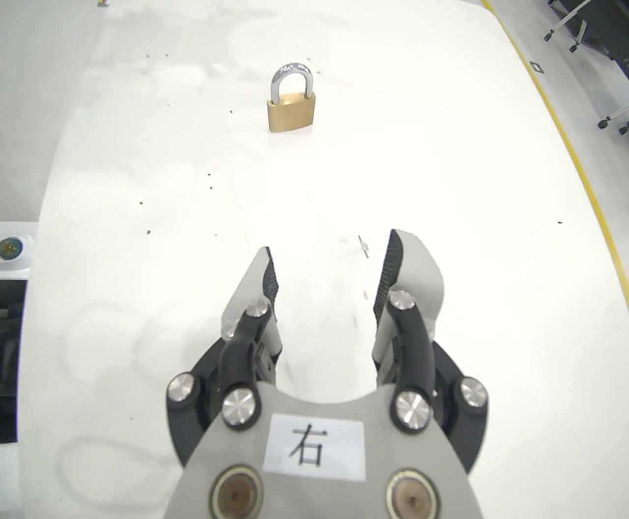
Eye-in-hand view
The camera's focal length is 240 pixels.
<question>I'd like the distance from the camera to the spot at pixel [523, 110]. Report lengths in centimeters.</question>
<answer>29.1 centimeters</answer>
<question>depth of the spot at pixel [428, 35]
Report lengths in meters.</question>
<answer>0.313 meters</answer>
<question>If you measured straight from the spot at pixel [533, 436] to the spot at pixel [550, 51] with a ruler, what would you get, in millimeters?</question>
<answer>3040 millimeters</answer>
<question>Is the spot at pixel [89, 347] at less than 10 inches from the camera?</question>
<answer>yes</answer>
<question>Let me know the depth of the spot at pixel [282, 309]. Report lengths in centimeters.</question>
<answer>17.8 centimeters</answer>
